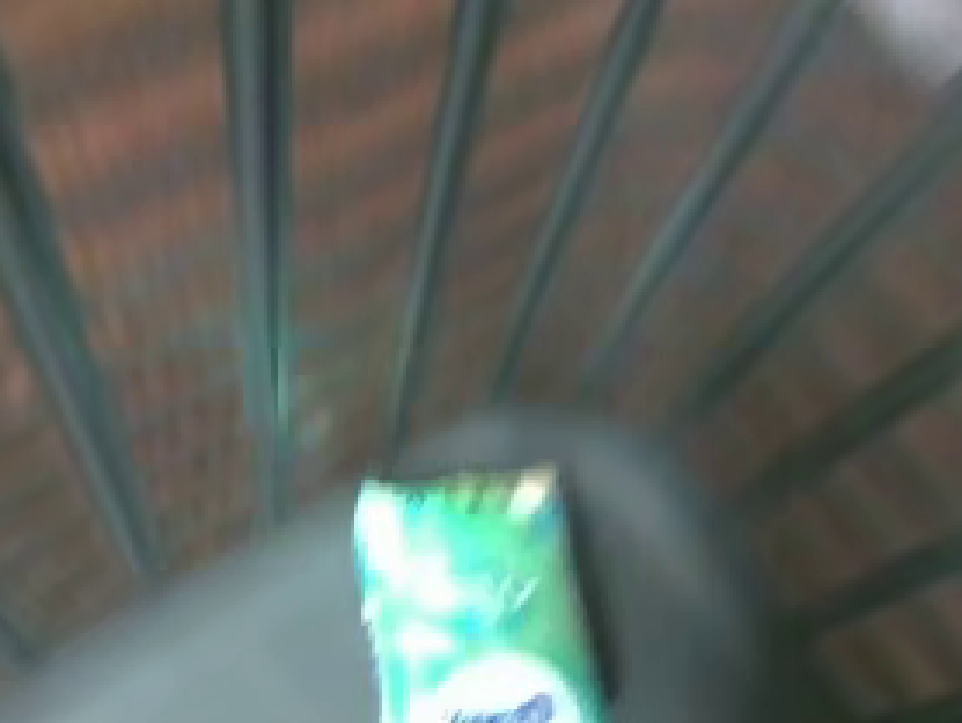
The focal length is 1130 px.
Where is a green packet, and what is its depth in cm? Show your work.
Pixel: (474, 613)
Opposite edges: (370, 639), (583, 603)
Span in the image = √((583 − 370)² + (639 − 603)²) = 216 px
Physical span ≈ 5.6 cm
Distance from the camera = focal length × physical span ÷ span in the image = 1130 × 5.6 ÷ 216 = 29.3 cm
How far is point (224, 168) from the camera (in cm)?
15.4
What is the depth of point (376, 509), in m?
0.299
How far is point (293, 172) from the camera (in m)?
0.164
